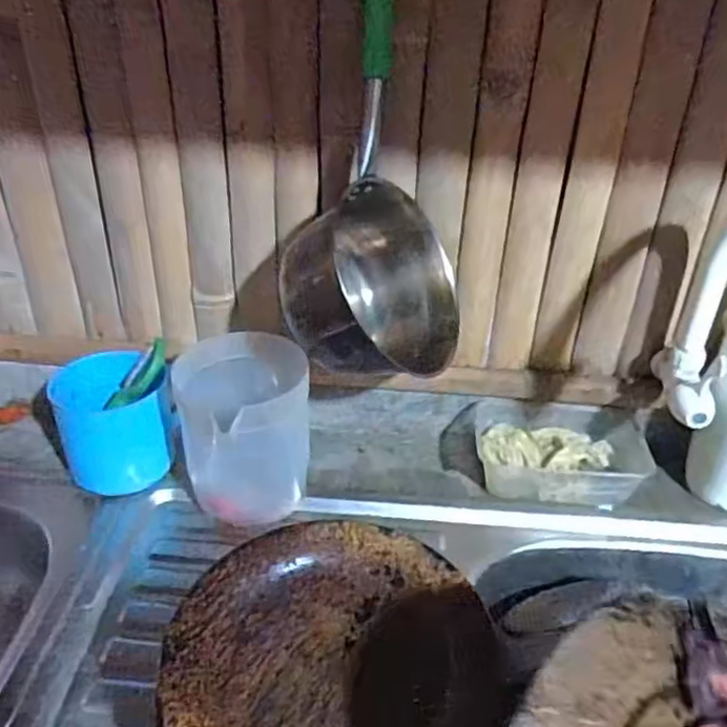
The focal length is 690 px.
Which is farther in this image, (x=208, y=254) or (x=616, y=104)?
(x=208, y=254)

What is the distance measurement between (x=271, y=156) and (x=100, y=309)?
26.2 cm

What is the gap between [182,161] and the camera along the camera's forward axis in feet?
2.175

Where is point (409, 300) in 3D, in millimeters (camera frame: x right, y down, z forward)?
(46, -62, 688)

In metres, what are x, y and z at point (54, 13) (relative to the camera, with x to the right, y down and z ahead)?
(-0.267, -0.302, 0.595)

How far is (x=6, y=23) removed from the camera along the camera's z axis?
0.604 meters

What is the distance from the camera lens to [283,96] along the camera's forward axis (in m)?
0.625

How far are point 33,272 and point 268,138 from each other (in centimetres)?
30.1

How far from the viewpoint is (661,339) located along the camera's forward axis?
715 mm

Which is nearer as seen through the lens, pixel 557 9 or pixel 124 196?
pixel 557 9

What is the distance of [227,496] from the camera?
0.663m

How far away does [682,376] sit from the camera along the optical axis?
2.211ft

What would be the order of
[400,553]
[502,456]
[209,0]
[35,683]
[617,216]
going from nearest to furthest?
[400,553] < [35,683] < [209,0] < [617,216] < [502,456]

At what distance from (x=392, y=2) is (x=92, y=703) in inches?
23.36

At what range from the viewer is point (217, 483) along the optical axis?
655mm

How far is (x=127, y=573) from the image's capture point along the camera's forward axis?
2.085 feet

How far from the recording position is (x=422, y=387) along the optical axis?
752 millimetres

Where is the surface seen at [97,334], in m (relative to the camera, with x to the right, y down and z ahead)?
(-0.295, -0.032, 0.766)

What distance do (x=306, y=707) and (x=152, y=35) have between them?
21.50 inches

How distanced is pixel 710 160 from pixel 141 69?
520 mm

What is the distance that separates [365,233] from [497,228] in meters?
0.131

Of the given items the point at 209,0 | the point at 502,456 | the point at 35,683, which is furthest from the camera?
the point at 502,456

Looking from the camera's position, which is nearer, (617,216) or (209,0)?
(209,0)
